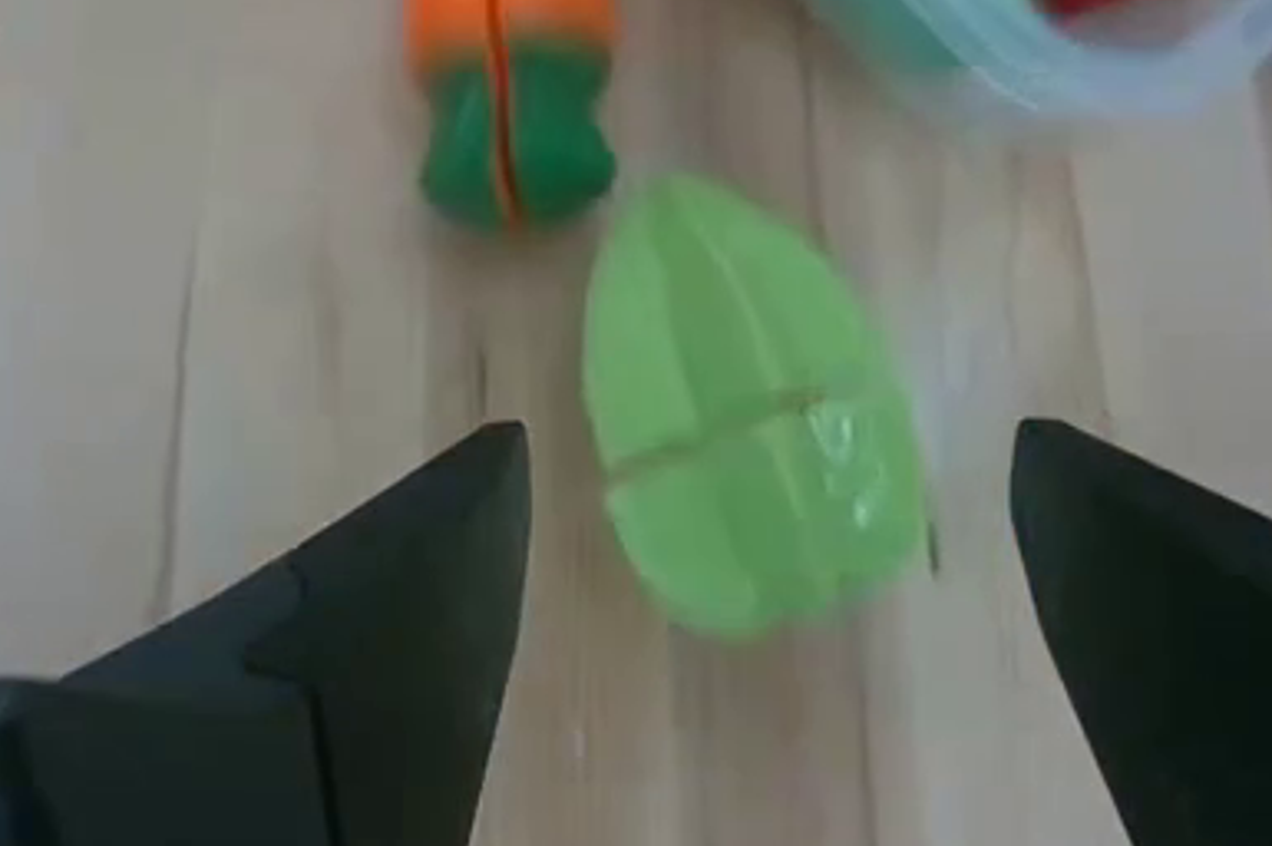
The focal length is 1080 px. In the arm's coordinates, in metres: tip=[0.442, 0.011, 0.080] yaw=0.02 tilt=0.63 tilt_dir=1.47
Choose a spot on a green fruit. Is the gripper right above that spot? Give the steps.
Green fruit: at (745, 388)
Spot straight below the gripper: (707, 497)
Gap right in the image ≈ 0.005 m
Gap up in the image ≈ 0.017 m
Image right, in the arm's axes = (cos(yaw), sin(yaw)) = (cos(0.02), sin(0.02)) = (1.000, 0.020)
Image up, in the arm's axes = (-sin(yaw), cos(yaw)) = (-0.020, 1.000)
Move = gap right × image right + gap up × image up = 0.005 × (1.000, 0.020) + 0.017 × (-0.020, 1.000) = (0.005, 0.017) m
Target = tip + move = (0.442, 0.011) + (0.005, 0.017) = (0.447, 0.028) m
Length of the move = √(0.005² + 0.017²) = 0.018 m
Lined up (within 0.02 m)? 0.018 < 0.02, so yes
